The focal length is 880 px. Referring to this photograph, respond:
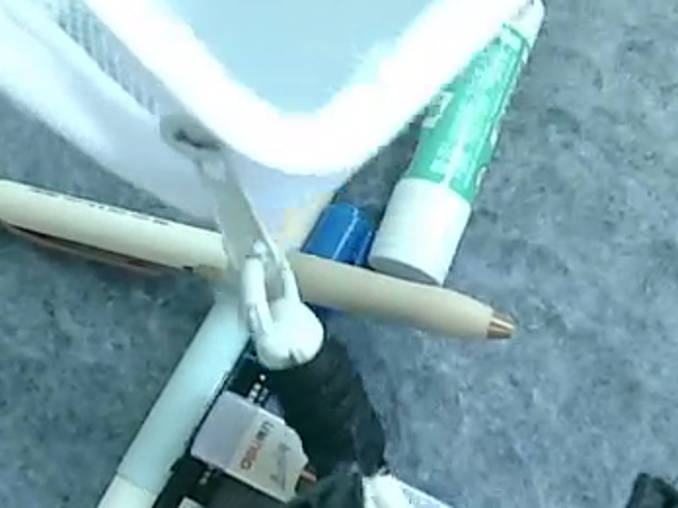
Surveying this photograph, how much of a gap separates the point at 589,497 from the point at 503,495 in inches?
0.85

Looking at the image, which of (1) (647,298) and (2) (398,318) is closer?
(2) (398,318)

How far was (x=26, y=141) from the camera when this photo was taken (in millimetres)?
240

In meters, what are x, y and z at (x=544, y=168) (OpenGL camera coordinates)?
(0.055, 0.023, -0.235)

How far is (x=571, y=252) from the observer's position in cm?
22.8

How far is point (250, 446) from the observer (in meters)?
0.19

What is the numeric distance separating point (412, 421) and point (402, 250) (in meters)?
0.04

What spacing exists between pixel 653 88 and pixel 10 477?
0.639 ft

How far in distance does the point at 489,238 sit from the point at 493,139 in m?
0.03

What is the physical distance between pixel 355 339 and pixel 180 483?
5.5 centimetres

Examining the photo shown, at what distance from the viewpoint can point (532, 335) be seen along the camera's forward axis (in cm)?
22.2

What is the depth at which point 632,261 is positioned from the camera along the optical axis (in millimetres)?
226

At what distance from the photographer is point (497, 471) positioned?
21.2cm

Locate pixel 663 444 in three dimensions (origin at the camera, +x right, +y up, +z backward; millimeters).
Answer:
(82, -48, -212)

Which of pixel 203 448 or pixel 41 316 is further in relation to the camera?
pixel 41 316

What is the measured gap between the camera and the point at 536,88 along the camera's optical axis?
0.24 meters

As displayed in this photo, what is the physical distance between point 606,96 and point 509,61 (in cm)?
3.4

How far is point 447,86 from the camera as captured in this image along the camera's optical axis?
22.6 cm

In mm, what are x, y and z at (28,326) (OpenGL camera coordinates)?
(-76, -18, -226)

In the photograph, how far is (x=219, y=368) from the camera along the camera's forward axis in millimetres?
213
